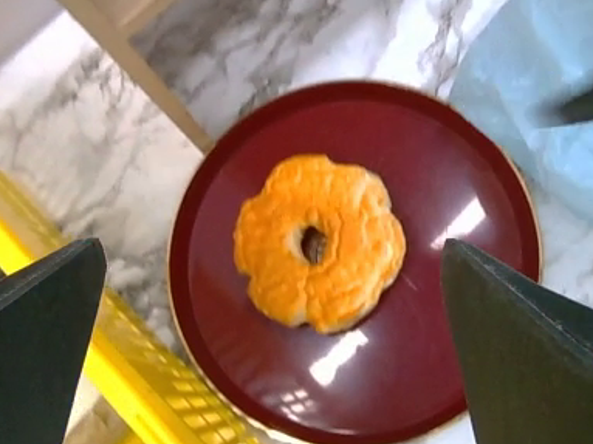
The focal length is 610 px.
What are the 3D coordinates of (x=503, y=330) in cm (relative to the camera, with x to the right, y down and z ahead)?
(3.7, 1.9, 10.9)

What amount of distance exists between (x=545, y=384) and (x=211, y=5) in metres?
0.58

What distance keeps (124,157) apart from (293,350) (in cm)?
24.6

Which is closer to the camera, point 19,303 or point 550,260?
point 19,303

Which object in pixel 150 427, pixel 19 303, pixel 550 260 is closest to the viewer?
pixel 19 303

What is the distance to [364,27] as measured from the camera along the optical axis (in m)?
0.57

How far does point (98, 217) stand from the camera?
1.870ft

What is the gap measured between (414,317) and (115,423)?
0.24 metres

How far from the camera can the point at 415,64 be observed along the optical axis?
54.7 cm

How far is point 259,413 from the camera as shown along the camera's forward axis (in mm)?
484

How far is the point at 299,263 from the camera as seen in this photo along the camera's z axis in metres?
0.48

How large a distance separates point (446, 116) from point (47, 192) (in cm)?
38.3

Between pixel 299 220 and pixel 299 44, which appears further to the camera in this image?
pixel 299 44

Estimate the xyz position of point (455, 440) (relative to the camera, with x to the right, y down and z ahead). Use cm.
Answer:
(12.0, 16.4, 46.9)

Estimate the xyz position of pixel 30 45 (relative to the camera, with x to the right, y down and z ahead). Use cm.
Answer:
(-28.6, -19.0, 63.6)

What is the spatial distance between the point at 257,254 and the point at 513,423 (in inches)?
15.21

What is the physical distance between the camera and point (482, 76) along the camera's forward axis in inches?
17.31

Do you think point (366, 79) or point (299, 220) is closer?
point (299, 220)

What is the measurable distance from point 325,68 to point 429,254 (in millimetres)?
199

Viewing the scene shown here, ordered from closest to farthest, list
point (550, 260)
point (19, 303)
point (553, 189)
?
point (19, 303) → point (553, 189) → point (550, 260)

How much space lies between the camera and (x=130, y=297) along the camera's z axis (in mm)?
545

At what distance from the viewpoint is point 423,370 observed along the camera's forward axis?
0.48 m

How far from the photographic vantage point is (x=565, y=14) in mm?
400
